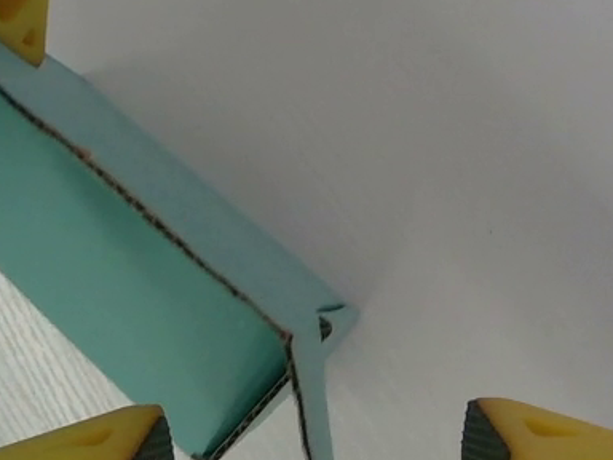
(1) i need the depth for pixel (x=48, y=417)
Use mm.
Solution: 234mm
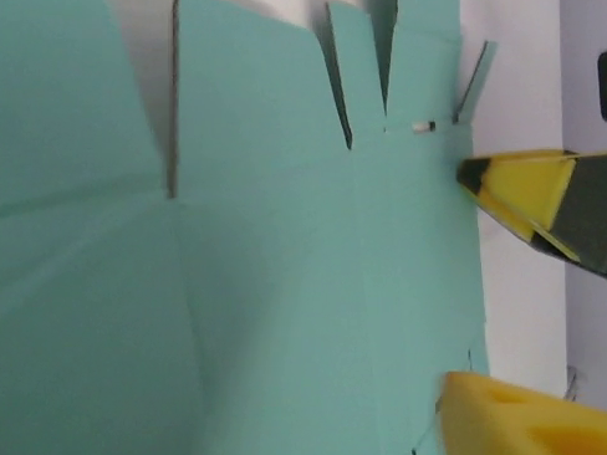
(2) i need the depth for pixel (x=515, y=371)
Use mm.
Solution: 437mm
